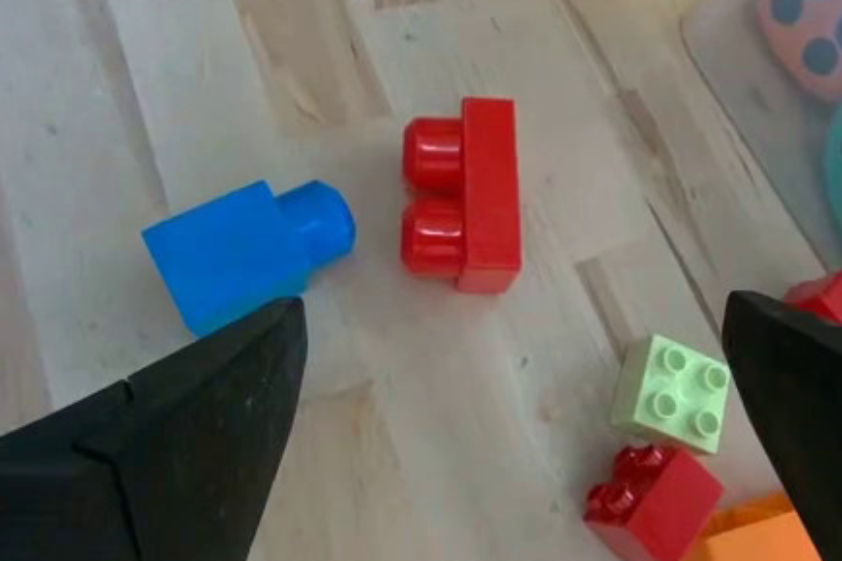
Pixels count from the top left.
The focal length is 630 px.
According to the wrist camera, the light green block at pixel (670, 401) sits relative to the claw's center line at 7 cm down.
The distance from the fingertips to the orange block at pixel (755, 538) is 14 cm.
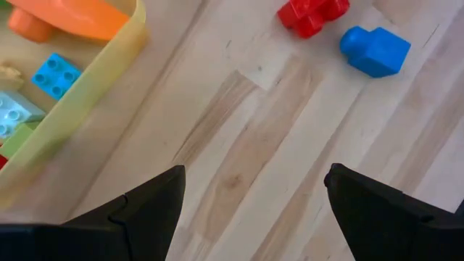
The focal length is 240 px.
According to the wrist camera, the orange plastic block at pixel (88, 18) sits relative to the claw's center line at 8 cm up.
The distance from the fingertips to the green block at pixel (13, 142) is 22 cm.
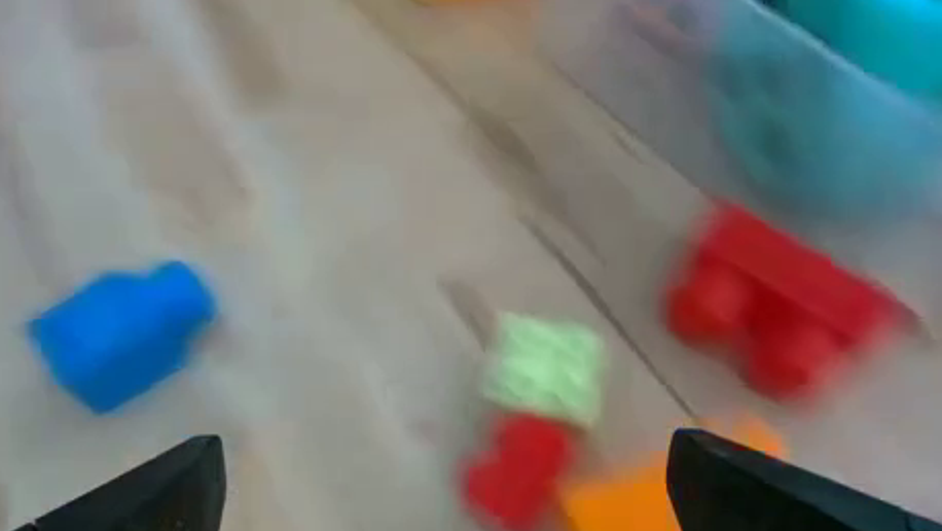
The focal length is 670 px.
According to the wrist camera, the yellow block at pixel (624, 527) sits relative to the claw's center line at 5 cm down.
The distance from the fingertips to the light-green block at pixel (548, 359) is 11 cm.
